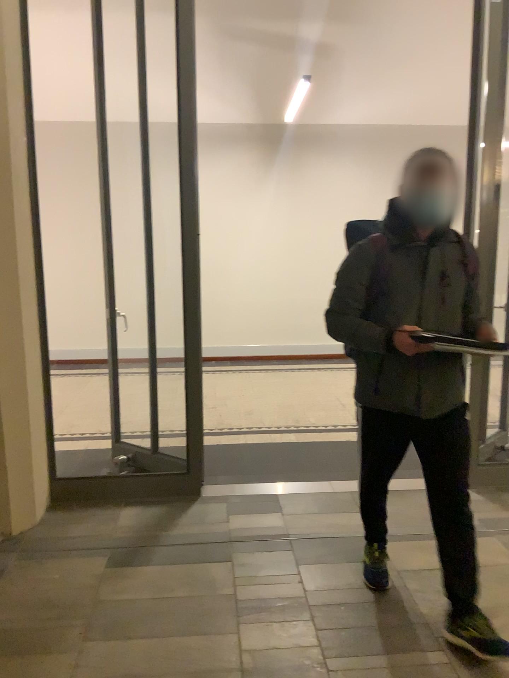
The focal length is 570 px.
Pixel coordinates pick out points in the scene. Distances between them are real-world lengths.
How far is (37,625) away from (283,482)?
173 centimetres

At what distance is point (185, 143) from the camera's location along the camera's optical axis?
3248mm

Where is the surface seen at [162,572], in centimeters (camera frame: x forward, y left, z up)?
(260, 42, -111)

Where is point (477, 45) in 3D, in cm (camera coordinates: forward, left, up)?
(325, -129, 165)

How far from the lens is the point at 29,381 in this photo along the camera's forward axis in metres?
3.01

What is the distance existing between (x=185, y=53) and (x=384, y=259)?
1798 mm

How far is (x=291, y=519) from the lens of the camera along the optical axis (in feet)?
10.2

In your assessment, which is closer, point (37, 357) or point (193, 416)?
point (37, 357)

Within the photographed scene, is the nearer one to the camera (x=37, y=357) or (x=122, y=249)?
(x=37, y=357)

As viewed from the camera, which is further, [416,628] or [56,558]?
[56,558]

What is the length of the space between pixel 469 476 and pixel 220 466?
1604 mm

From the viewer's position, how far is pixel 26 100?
9.46 feet

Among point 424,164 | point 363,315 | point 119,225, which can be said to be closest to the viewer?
point 424,164

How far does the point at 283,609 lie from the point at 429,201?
1.73m

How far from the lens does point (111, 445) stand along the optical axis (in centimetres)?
362

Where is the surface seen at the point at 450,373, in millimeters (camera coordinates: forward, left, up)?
(2232, -779, -166)

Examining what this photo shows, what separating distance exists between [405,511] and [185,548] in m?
1.23

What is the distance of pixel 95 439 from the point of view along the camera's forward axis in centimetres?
434

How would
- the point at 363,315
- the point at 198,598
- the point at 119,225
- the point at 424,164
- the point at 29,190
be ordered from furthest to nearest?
1. the point at 119,225
2. the point at 29,190
3. the point at 198,598
4. the point at 363,315
5. the point at 424,164

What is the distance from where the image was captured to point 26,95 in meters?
2.88

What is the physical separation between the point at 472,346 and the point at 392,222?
552mm

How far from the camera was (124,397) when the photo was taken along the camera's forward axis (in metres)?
4.34

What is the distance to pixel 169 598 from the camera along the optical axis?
2.40 metres
